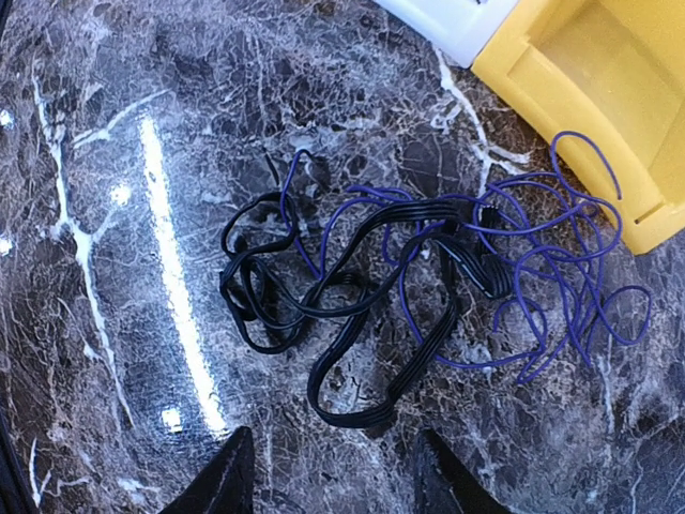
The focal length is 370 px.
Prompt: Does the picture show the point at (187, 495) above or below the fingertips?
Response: below

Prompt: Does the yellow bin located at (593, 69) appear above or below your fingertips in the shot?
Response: above

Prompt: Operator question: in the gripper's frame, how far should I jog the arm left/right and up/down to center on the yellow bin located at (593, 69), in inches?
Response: right by 6.3, up by 4.8

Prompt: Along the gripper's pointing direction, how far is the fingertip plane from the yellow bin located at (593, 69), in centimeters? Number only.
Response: 14.0

